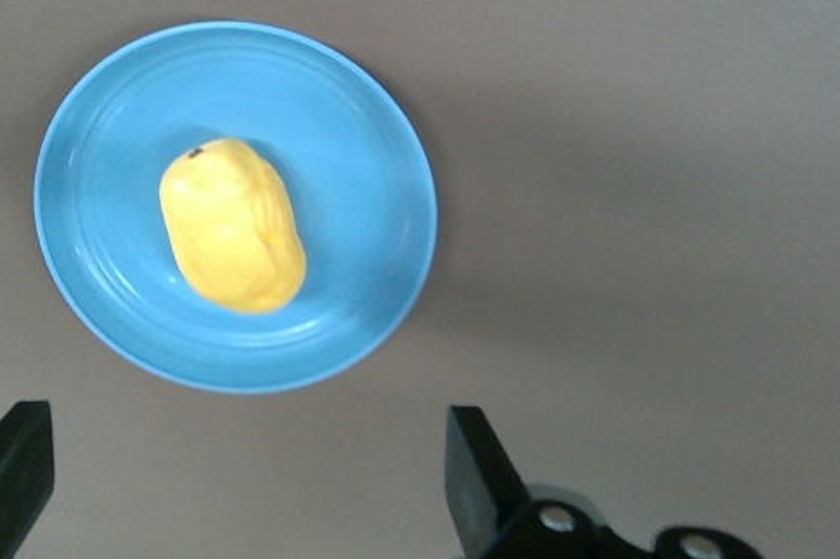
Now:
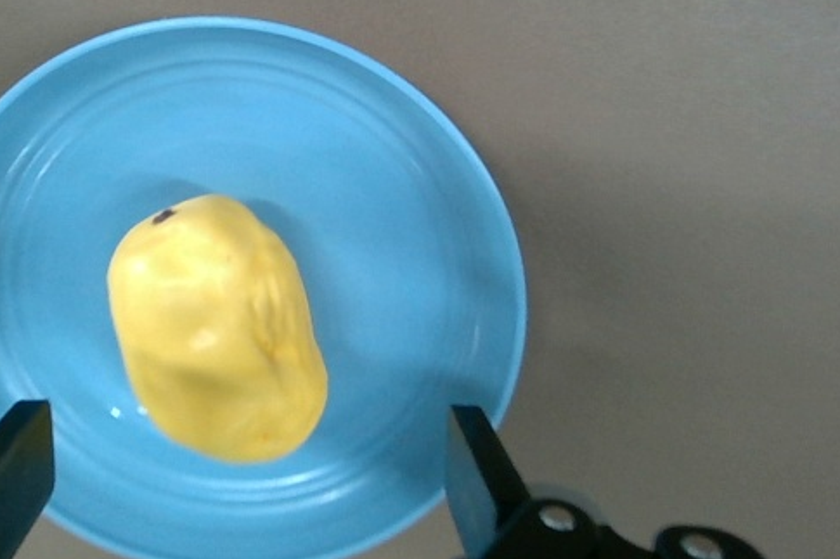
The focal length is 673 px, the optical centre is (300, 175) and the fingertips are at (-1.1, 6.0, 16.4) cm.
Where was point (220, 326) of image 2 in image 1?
[234, 223]
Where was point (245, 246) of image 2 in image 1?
[249, 172]
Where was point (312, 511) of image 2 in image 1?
[298, 350]
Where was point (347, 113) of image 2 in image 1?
[317, 81]
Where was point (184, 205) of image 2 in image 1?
[209, 145]
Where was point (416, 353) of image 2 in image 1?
[366, 241]
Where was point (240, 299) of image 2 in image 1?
[246, 206]
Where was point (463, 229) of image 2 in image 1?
[395, 160]
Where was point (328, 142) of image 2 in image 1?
[304, 101]
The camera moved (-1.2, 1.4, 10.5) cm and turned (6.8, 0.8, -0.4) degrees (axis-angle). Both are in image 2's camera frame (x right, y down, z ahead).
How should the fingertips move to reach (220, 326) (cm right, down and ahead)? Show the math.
Match in image 1: (234, 223)
Lens distortion: small, but the shift is too small to rely on once the turn is undone
Depth by eye ≈ 19.0 cm
Right of the camera = (x - centre x) * depth / focal length = (220 - 300) * 19.0 / 673 = -2.3 cm
Down from the camera = (y - centre y) * depth / focal length = (326 - 175) * 19.0 / 673 = 4.3 cm
From the fingertips = (right, down, depth) - fingertips = (-2.3, 4.3, 19.0) - (-1.1, 6.0, 16.4) = (-1.2, -1.7, 2.6) cm
Between the fingers? no
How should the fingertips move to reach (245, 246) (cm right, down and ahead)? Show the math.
Match in image 1: (249, 172)
Lens distortion: small
Corrected for the turn = (249, 172) rotated by (-6.8, -0.8, 0.4) degrees = (239, 252)
Shift in x = 239 - 245 = -6 px, too small to triangulate
Depth by eye ≈ 19.4 cm
Right of the camera = (x - centre x) * depth / focal length = (245 - 300) * 19.4 / 673 = -1.6 cm
Down from the camera = (y - centre y) * depth / focal length = (246 - 175) * 19.4 / 673 = 2.0 cm
From the fingertips = (right, down, depth) - fingertips = (-1.6, 2.0, 19.4) - (-1.1, 6.0, 16.4) = (-0.5, -4.0, 3.0) cm
Between the fingers? no
